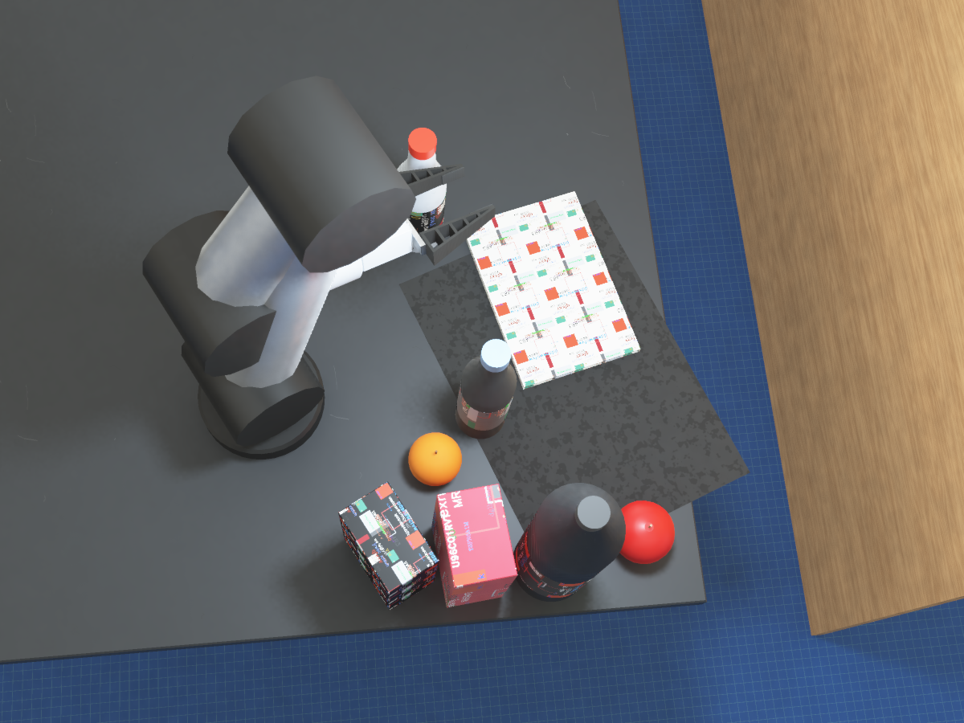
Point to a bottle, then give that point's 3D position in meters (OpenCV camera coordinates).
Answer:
(569, 541), at (0.081, 0.168, 1.084)

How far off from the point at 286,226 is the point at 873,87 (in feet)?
3.398

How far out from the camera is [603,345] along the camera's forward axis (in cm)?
142.1

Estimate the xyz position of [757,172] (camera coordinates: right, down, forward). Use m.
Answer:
(0.505, -0.346, 2.134)

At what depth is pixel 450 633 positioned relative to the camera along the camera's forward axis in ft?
6.473

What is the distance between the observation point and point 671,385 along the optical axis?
1.422m

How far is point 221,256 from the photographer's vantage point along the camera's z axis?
1035mm

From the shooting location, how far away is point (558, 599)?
1315 mm

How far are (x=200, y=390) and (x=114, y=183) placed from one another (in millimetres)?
308

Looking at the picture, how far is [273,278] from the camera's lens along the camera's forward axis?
1031mm

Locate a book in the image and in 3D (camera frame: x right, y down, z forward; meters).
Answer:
(551, 290), at (0.086, -0.088, 1.439)

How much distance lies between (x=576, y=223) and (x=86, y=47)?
673 millimetres

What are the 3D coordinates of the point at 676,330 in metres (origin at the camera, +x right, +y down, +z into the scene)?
(0.361, -0.058, 2.174)

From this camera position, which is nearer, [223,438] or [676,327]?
[223,438]

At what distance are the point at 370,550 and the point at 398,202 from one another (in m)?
0.393

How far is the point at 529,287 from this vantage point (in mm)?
1438

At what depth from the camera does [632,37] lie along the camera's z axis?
2367 millimetres

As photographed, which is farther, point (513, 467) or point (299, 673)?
point (299, 673)

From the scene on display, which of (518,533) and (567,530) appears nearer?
(567,530)
